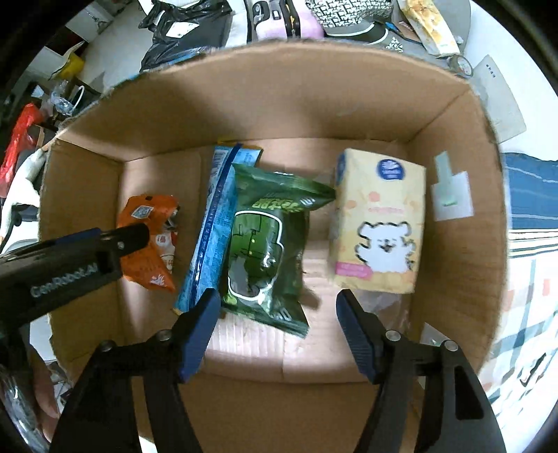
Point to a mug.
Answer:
Can't see any mug.
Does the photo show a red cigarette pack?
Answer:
No.
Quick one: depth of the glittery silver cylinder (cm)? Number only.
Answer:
No glittery silver cylinder in view.
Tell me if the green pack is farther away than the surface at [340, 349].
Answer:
No.
